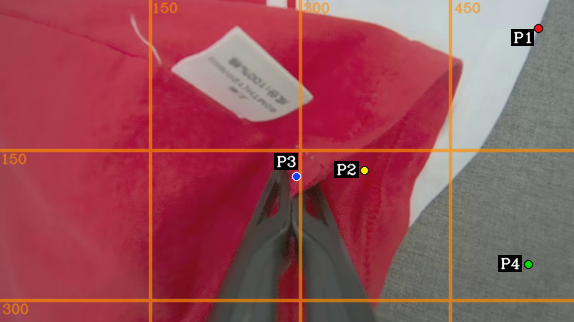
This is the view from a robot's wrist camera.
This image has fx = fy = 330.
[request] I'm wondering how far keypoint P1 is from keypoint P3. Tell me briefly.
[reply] Around 120 mm.
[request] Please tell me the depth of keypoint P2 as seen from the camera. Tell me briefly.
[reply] Around 111 mm.
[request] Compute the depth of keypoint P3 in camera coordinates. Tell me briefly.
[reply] 96 mm, roughly.
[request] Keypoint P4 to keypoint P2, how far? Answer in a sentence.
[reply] I'd say 69 mm.
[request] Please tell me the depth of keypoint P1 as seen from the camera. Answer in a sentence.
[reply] The depth is 124 mm.
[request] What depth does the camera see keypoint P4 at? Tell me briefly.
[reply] About 114 mm.
